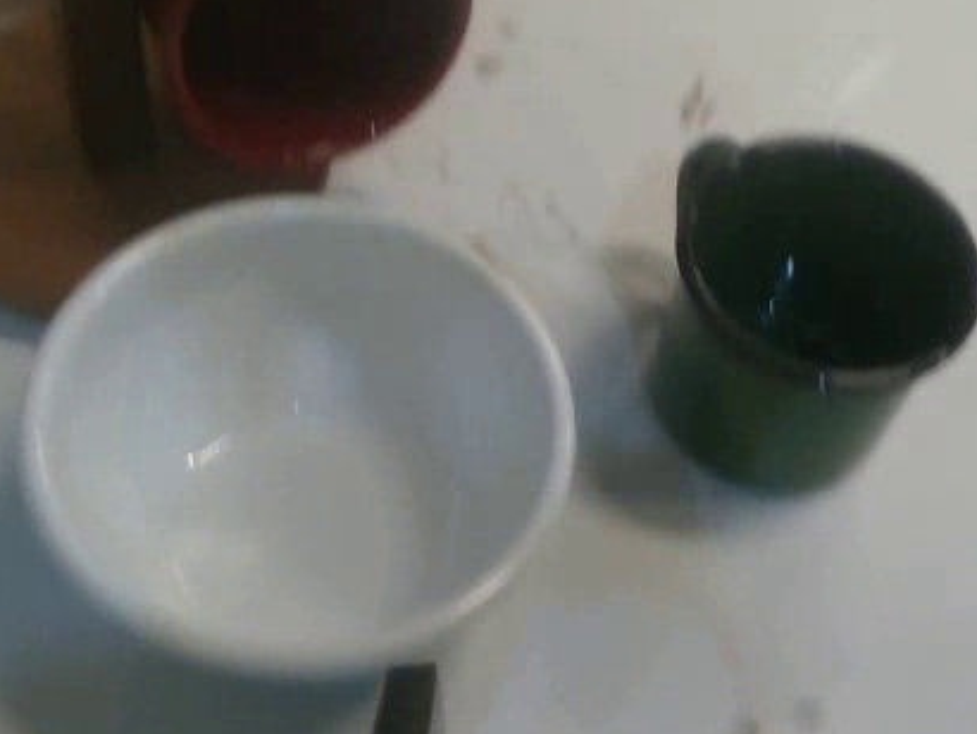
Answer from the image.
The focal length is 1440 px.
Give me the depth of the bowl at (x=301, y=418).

17.6 inches

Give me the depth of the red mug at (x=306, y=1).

18.7 inches

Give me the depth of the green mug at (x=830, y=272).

18.1 inches

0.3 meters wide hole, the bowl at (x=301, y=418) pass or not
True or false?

true

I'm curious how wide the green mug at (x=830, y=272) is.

3.2 inches

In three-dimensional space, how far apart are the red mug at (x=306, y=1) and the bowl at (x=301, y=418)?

5.5 inches

